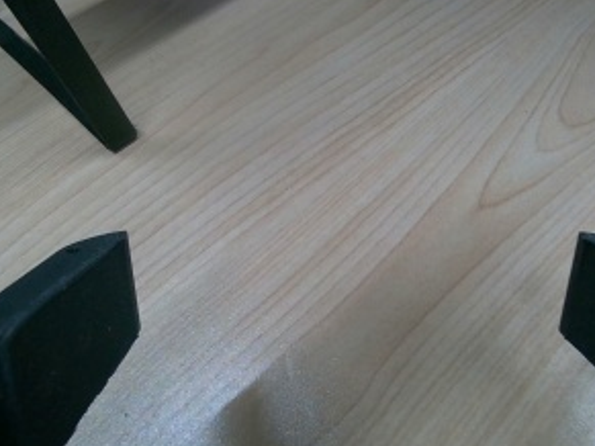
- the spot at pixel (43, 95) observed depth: 30.1 cm.
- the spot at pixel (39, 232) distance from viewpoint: 22.3 cm.
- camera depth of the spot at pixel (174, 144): 24.7 cm.
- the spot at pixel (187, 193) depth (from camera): 22.1 cm.
